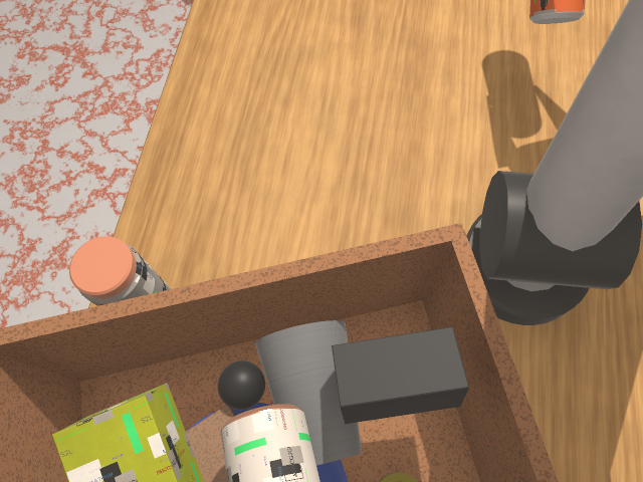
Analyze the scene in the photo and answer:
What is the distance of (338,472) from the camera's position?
1.614ft

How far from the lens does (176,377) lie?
56.6cm

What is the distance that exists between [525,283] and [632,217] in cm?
12.1

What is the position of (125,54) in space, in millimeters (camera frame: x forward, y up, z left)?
(1891, 653, 688)

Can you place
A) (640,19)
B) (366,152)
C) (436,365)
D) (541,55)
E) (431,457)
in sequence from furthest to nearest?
(541,55) → (366,152) → (431,457) → (436,365) → (640,19)

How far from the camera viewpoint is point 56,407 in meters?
0.505

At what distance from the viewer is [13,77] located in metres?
1.867

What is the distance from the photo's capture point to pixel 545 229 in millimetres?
457

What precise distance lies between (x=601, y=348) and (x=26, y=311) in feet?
4.898

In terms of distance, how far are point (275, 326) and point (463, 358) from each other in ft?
0.615

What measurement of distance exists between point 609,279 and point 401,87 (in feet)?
1.178

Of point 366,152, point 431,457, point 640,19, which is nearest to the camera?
point 640,19

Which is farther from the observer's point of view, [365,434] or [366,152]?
[366,152]

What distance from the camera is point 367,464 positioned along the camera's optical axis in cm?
52.7

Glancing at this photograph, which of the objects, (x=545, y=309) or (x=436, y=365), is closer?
(x=436, y=365)

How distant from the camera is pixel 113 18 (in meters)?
1.959

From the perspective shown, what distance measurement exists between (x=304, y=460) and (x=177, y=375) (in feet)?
0.745

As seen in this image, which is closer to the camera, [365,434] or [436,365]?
[436,365]

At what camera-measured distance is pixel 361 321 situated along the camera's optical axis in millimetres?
583

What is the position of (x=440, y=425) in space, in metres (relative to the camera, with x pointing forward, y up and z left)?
(0.539, -0.184, -0.119)

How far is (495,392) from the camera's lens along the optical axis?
411 millimetres

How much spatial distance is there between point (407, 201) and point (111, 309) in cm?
35.9

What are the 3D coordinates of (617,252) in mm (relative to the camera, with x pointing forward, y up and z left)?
(460, -10, -252)
